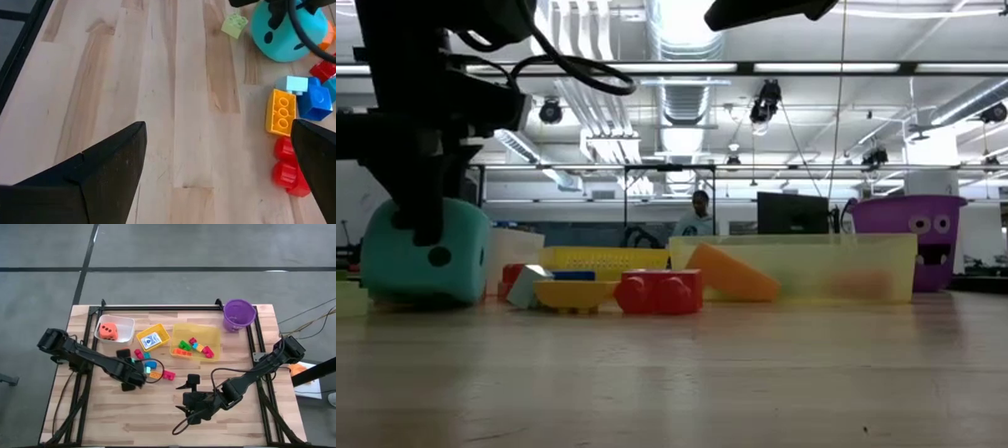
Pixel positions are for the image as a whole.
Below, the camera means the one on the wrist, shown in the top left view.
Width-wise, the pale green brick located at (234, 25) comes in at 0.036 m.
